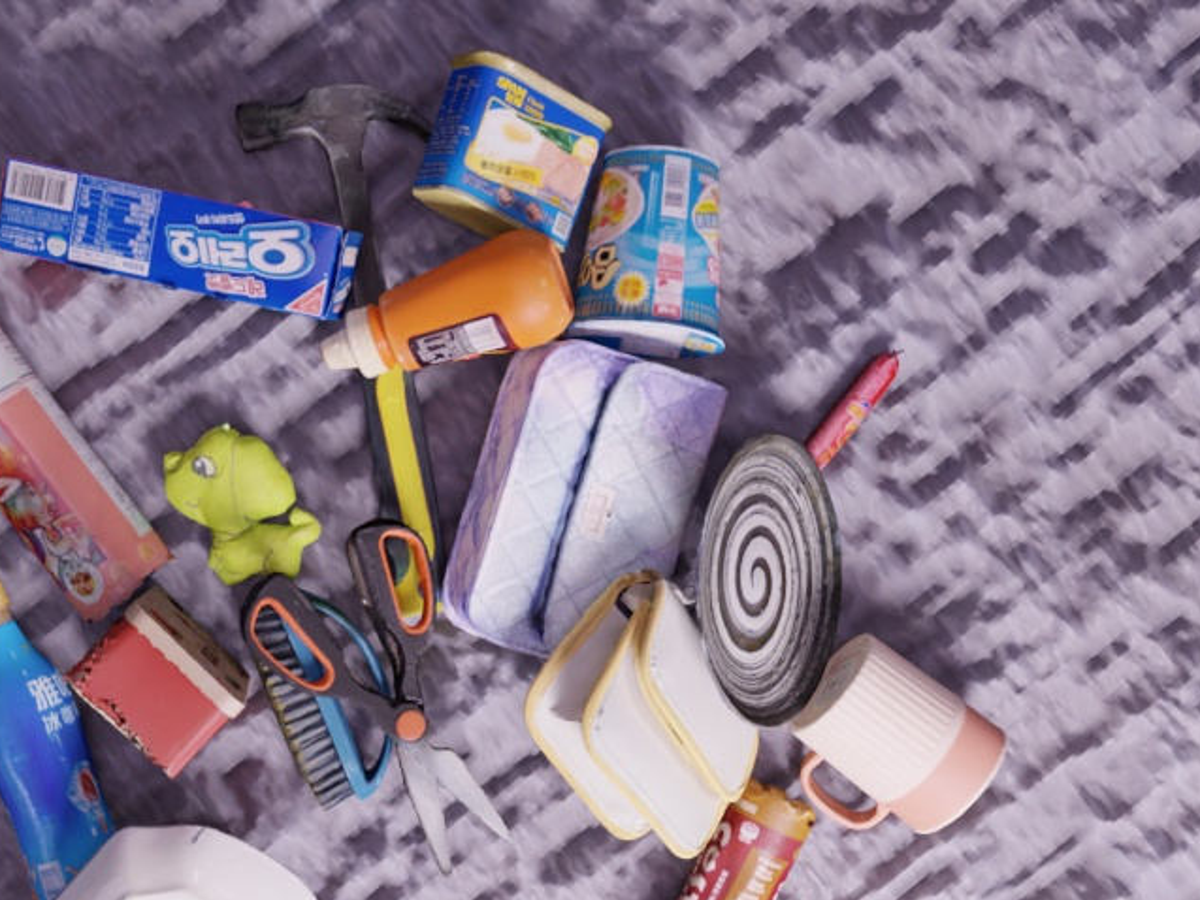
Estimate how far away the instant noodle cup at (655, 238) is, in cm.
103.1
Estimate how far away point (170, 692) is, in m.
0.976
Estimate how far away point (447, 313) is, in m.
0.977
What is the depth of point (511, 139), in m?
0.988
